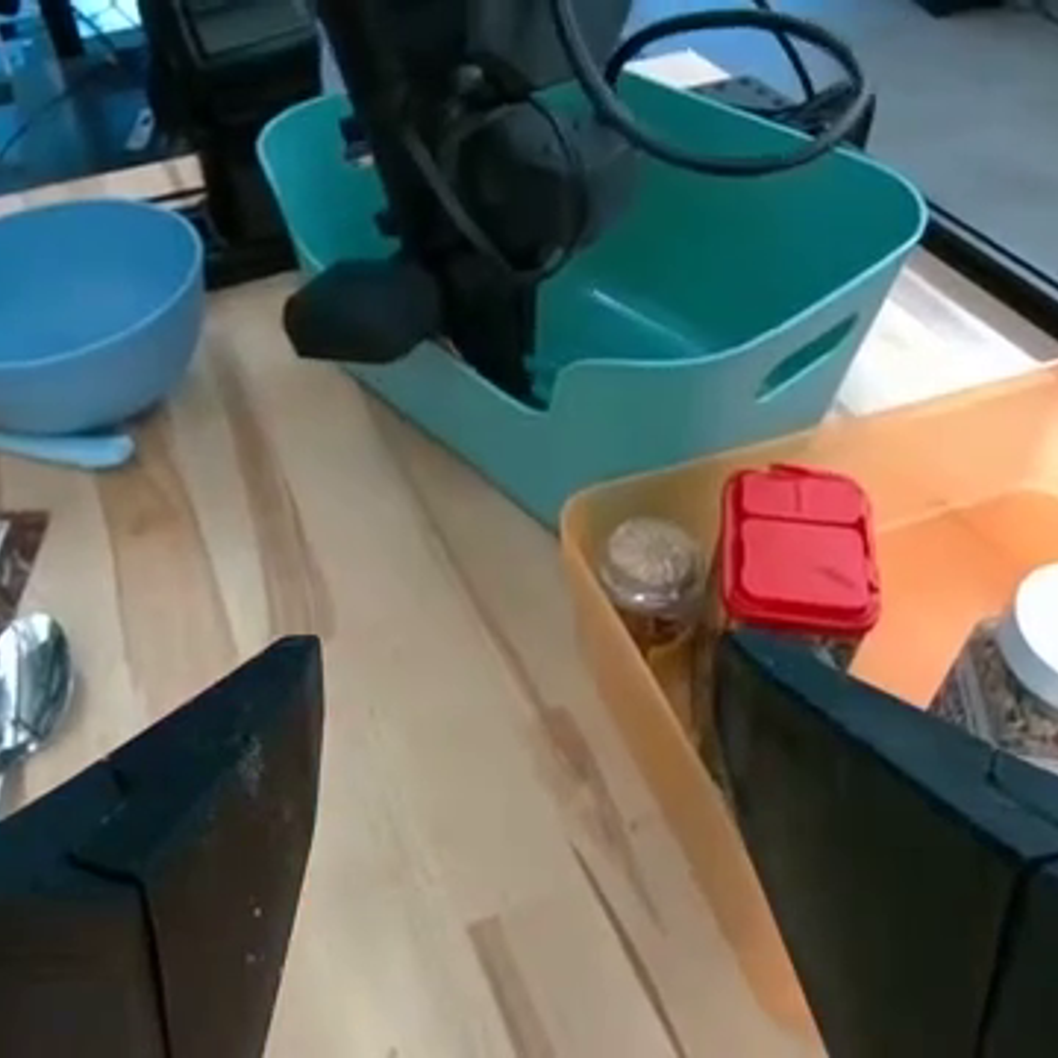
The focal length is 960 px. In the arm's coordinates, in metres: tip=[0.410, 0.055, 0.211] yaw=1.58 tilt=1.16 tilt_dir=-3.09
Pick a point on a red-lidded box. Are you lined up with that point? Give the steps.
Red-lidded box: at (797, 559)
Spot straight below the gripper: below the picture
Error right in the picture ≈ 0.084 m
Error up in the picture ≈ 0.141 m
Picture right, in the arm's axes = (cos(yaw), sin(yaw)) = (cos(1.58), sin(1.58)) = (-0.009, 1.000)
Picture up, in the arm's axes = (-sin(yaw), cos(yaw)) = (-1.000, -0.009)
Move = error right · picture right + error up · picture up = 0.084 · (-0.009, 1.000) + 0.141 · (-1.000, -0.009) = (-0.142, 0.083) m
New position = tip + move = (0.410, 0.055) + (-0.142, 0.083) = (0.268, 0.138) m
Length of the move = √((-0.142)² + 0.083²) = 0.164 m
Lined up (within 0.02 m)? 0.164 ≥ 0.02, so no
